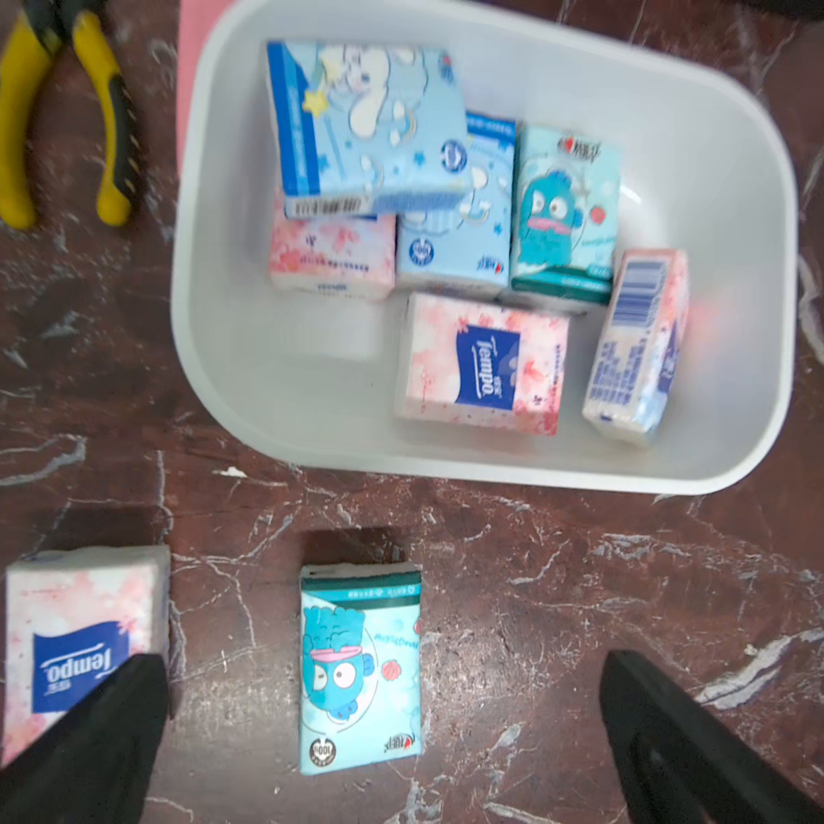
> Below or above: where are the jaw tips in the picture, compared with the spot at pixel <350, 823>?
above
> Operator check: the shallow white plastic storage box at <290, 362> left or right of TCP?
left
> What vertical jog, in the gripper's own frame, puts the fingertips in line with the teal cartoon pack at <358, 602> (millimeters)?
68 mm down
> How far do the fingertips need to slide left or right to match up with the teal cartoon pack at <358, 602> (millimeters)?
10 mm left
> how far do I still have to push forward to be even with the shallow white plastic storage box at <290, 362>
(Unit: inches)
5.5 in
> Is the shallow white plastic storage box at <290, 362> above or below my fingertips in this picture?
above
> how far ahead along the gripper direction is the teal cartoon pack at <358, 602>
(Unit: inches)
3.0 in
